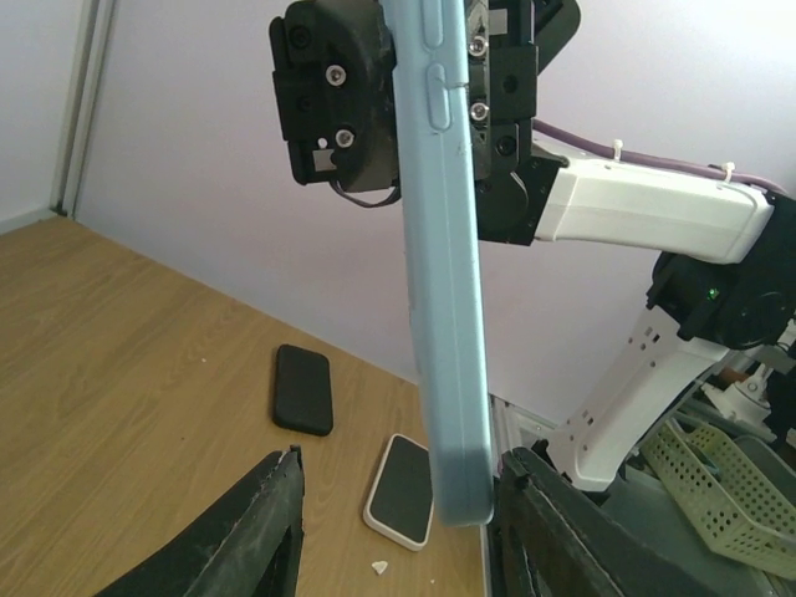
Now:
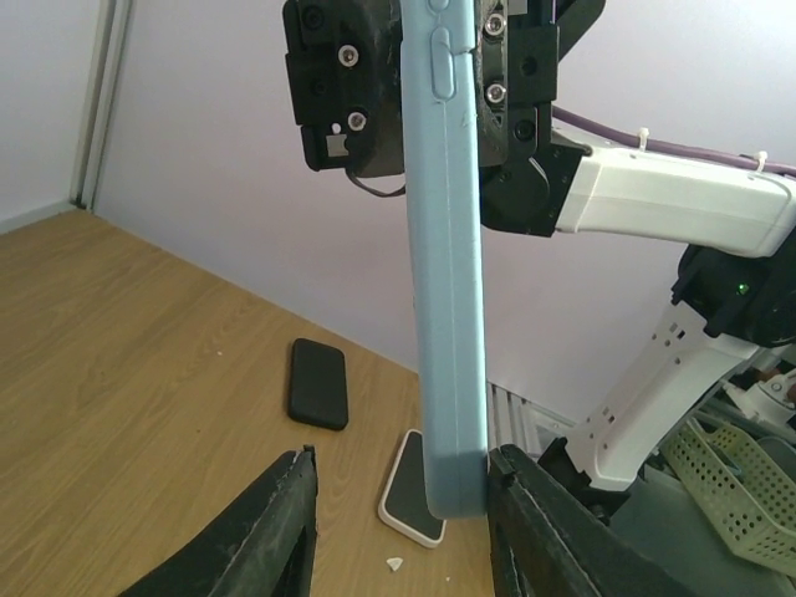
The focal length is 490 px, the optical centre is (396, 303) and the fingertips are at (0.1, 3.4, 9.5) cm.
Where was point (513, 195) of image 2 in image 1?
[493, 206]
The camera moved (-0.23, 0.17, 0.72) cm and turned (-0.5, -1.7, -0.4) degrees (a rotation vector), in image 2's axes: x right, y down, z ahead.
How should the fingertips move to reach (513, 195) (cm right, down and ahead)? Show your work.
In image 1: (493, 206)
Lens distortion: small
Without the rotation = (493, 206) rotated by (0.5, 1.7, 0.4) degrees = (509, 202)
Shift in y = 202 - 195 = 7 px, too small to triangulate
Depth by eye: about 27.4 cm
Right of the camera = (x - centre x) * depth / focal length = (513 - 396) * 27.4 / 490 = 6.5 cm
Down from the camera = (y - centre y) * depth / focal length = (195 - 303) * 27.4 / 490 = -6.0 cm
Offset = (right, down, depth) - fingertips = (6.5, -6.0, 27.4) - (0.1, 3.4, 9.5) = (6.4, -9.4, 17.9) cm
Between the fingers? no
